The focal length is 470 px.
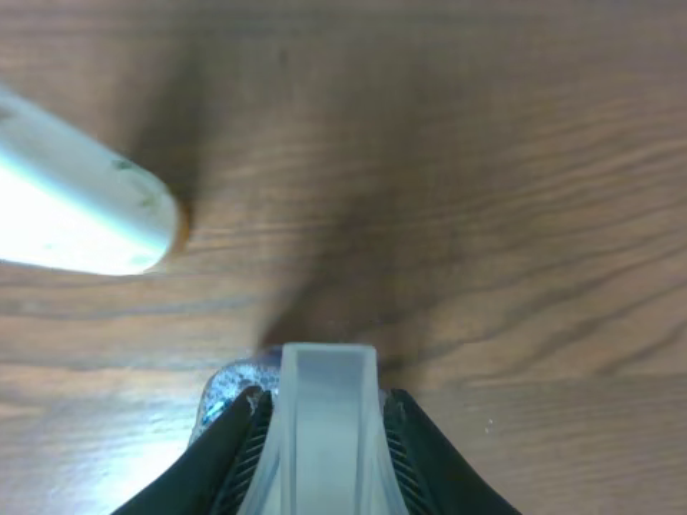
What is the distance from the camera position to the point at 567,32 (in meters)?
0.253

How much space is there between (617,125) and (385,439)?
24.2 cm

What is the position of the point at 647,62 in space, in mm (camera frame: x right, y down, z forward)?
(163, -105, 255)

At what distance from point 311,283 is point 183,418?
0.309 ft

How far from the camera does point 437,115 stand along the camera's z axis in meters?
0.247

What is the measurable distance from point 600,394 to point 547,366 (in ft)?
0.102

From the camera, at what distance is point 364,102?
0.802 ft

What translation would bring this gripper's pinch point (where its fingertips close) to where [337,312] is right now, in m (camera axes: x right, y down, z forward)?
(0.001, -0.006, 0.144)

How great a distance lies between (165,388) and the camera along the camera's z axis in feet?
0.762

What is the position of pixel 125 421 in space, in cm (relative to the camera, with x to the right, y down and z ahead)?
(-11.1, 8.3, 23.0)

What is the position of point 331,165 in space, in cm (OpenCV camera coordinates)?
(-0.7, -4.8, 24.2)

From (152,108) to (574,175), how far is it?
0.225 meters

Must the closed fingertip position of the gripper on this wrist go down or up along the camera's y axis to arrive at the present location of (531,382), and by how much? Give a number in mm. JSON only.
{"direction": "down", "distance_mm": 30}

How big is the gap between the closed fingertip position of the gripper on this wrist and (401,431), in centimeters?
2.1

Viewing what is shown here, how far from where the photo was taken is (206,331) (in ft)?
0.770

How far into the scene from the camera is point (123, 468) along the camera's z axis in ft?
0.752

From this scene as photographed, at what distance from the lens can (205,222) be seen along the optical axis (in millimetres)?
237

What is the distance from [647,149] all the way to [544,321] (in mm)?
108

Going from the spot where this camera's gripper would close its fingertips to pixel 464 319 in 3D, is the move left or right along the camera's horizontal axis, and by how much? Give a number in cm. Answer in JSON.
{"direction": "right", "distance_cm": 6.7}

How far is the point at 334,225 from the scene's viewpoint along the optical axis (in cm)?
24.1

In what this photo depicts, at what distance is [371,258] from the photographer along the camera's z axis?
24.1 cm

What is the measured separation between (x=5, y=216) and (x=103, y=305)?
0.143 meters
